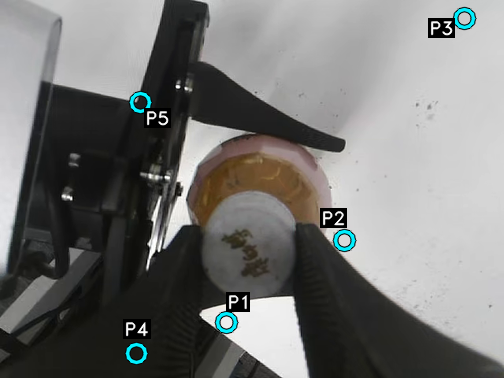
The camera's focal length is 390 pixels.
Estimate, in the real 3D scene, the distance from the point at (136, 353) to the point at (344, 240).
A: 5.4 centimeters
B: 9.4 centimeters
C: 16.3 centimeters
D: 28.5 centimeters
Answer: D: 28.5 centimeters
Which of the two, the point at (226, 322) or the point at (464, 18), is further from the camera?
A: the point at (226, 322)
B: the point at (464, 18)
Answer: A: the point at (226, 322)
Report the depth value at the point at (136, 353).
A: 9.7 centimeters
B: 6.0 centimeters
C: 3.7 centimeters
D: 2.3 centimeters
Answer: B: 6.0 centimeters
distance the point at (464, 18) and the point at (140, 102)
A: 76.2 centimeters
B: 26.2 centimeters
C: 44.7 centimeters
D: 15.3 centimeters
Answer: B: 26.2 centimeters
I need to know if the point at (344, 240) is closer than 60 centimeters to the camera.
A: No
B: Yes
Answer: B: Yes
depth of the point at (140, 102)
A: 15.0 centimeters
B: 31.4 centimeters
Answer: A: 15.0 centimeters
